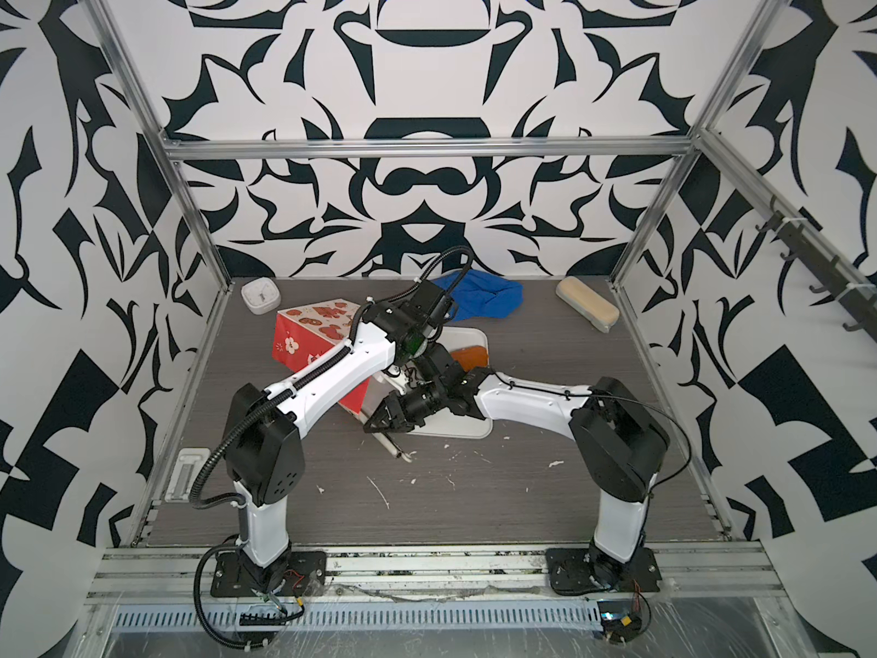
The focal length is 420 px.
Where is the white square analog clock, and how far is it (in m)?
(262, 296), 1.143 m
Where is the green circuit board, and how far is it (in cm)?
(620, 621), 71.2 cm
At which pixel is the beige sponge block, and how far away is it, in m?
(603, 315), 1.114 m
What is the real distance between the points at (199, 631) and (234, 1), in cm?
109.2
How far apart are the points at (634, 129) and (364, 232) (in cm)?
69.1
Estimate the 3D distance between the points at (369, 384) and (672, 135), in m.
0.879
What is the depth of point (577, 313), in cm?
114.9
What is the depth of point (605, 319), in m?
1.111
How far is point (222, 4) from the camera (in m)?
0.751
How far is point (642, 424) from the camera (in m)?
0.514
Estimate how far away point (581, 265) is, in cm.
123.2
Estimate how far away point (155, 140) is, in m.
0.922
